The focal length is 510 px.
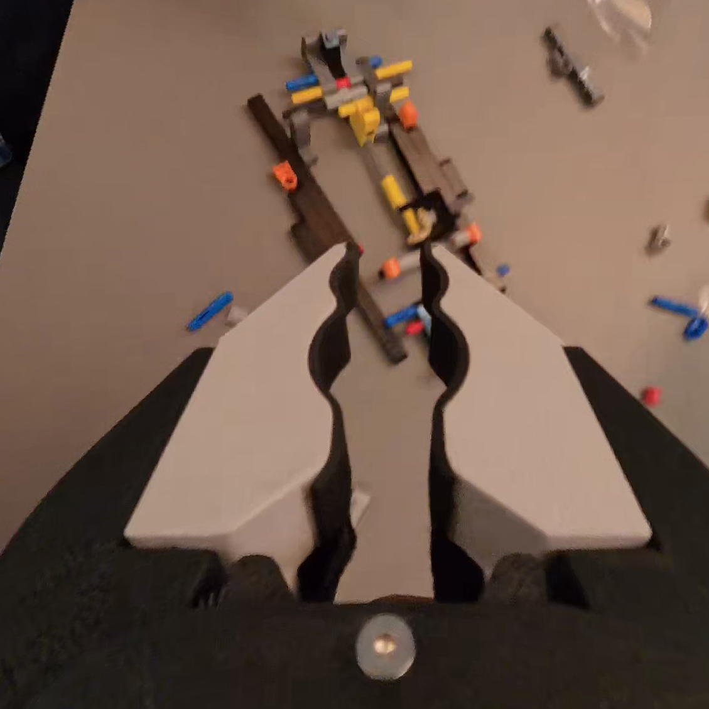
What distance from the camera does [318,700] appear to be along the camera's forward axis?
5.0cm

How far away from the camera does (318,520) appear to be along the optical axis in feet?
0.248

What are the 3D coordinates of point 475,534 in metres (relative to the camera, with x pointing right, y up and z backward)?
(0.018, -0.025, -0.074)

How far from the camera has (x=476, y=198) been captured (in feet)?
0.868

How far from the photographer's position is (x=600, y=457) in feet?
0.240

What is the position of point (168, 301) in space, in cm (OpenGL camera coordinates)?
(-8.7, 2.8, -25.1)

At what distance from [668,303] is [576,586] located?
25.0cm

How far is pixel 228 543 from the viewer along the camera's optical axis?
0.221ft

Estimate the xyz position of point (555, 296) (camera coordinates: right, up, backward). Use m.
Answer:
(0.110, 0.033, -0.261)

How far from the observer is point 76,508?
7.2 centimetres

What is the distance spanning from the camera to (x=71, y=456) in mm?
242

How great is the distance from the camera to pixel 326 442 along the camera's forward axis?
7.8cm

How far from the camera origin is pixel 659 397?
0.257 metres
